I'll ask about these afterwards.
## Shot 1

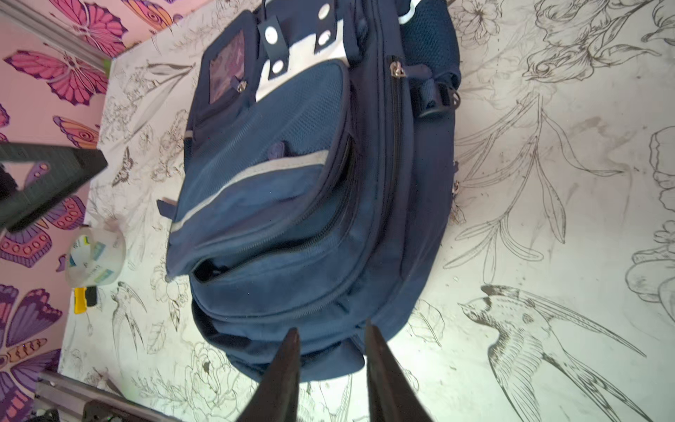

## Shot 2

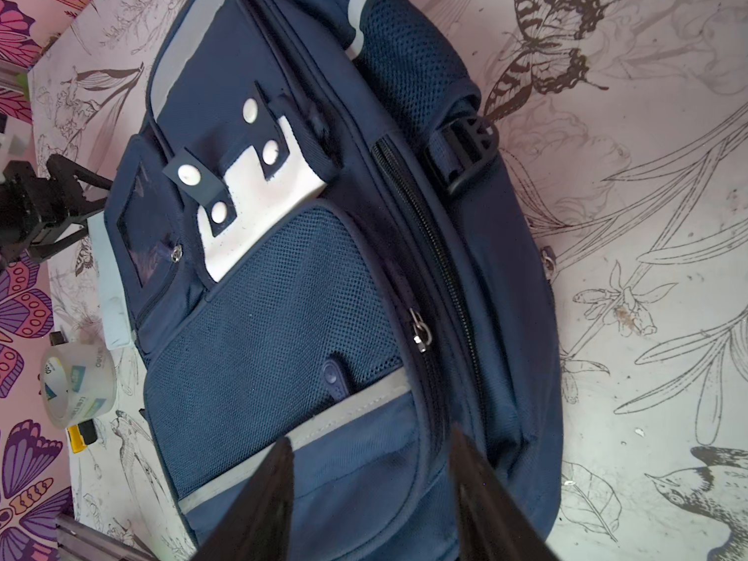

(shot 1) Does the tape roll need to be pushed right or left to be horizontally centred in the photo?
right
